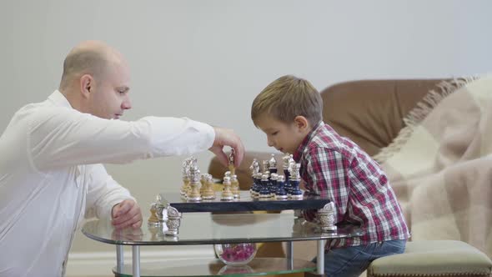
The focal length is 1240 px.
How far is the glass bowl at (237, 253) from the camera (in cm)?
313.5
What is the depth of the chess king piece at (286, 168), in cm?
324.6
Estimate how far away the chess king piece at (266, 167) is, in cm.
330.4
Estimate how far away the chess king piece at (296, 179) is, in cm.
319.0
